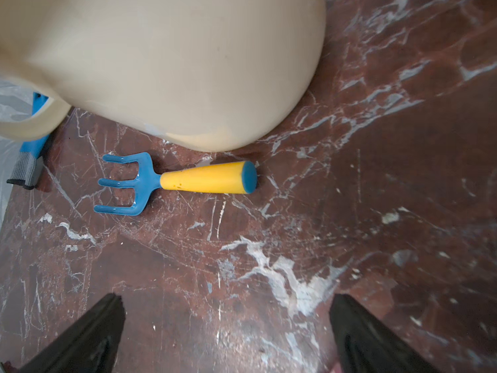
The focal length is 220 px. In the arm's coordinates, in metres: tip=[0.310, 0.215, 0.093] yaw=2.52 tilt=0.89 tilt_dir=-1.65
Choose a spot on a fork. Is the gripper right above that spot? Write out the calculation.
Fork: at (176, 182)
Going straight down, the gripper lands at: (289, 276)
Gap right in the image ≈ -0.100 m
Gap up in the image ≈ 0.074 m
Image right, in the arm's axes = (cos(yaw), sin(yaw)) = (cos(2.52), sin(2.52)) = (-0.813, 0.582)
Image up, in the arm's axes = (-sin(yaw), cos(yaw)) = (-0.582, -0.813)
Move = gap right × image right + gap up × image up = -0.100 × (-0.813, 0.582) + 0.074 × (-0.582, -0.813) = (0.038, -0.118) m
Goal = tip + move = (0.310, 0.215) + (0.038, -0.118) = (0.348, 0.097) m
Distance to move = √(0.038² + (-0.118)²) = 0.124 m
Lined up (within 0.02 m)? 0.124 ≥ 0.02, so no
